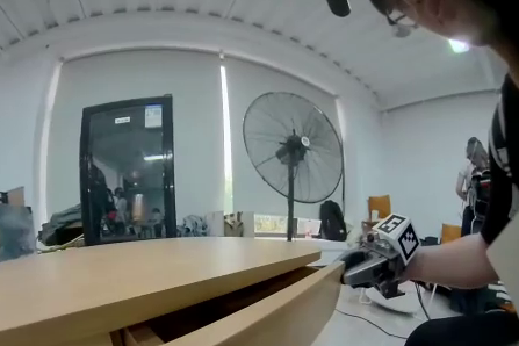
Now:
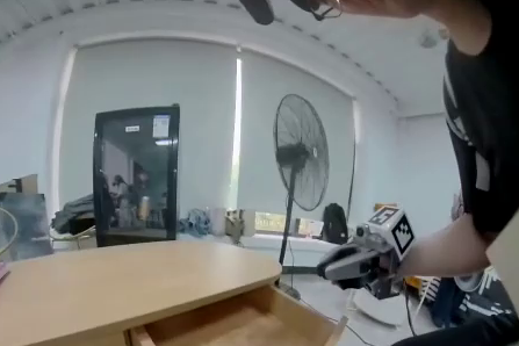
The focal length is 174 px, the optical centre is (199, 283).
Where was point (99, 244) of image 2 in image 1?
[87, 245]
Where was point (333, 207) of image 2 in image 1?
[329, 204]
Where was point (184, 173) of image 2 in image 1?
[176, 180]
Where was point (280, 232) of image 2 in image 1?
[280, 234]
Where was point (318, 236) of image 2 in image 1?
[317, 234]
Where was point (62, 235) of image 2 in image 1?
[49, 246]
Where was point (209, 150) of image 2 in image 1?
[200, 155]
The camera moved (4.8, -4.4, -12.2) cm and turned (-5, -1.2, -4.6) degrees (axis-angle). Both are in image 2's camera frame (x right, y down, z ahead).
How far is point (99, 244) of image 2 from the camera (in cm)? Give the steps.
Same point in image 1: (87, 245)
Lens distortion: too large to triangulate
Depth by eye: about 75.7 cm
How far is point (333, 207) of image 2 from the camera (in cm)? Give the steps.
Same point in image 1: (329, 204)
Lens distortion: too large to triangulate
Depth by eye: about 181.5 cm
